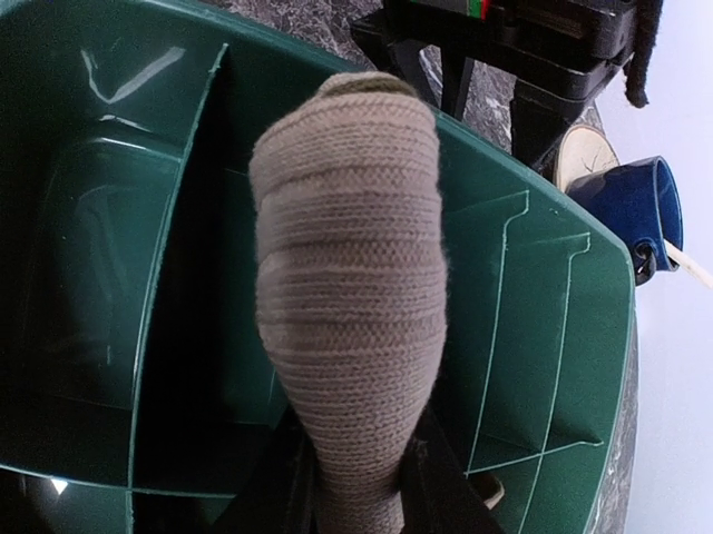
* **depth reading for the spot at pixel [531, 154] (centimeters):** 12
* **straight-line distance the spot at pixel [36, 353] to the spot at pixel [484, 280] (centimeters):** 19
* **proximity winner the spot at pixel [552, 472] vs the spot at pixel [484, 280]:** spot at pixel [484, 280]
* **real distance the spot at pixel [552, 472] to the spot at pixel [491, 60] (centimeters):** 22
